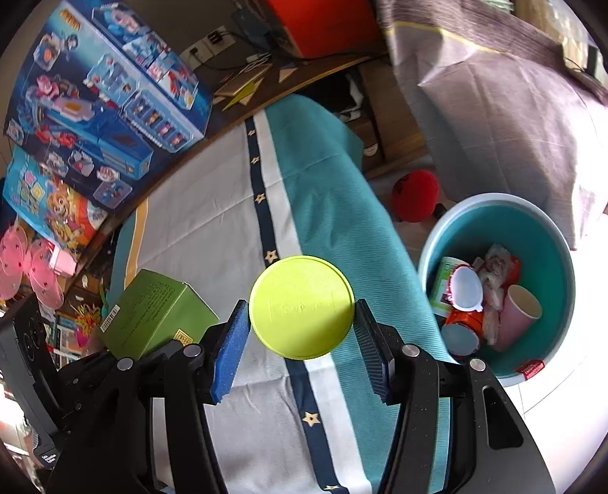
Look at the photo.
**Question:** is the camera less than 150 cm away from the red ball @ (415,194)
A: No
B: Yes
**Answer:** B

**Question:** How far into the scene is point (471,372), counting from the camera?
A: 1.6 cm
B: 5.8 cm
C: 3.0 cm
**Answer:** B

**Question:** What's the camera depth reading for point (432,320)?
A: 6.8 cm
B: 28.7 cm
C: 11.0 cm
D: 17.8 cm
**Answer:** D

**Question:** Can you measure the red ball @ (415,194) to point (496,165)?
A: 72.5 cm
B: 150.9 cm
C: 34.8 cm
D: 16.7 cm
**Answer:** C

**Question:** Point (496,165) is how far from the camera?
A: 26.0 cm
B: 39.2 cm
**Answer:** A

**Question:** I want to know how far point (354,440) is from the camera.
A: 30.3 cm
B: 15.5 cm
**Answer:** B

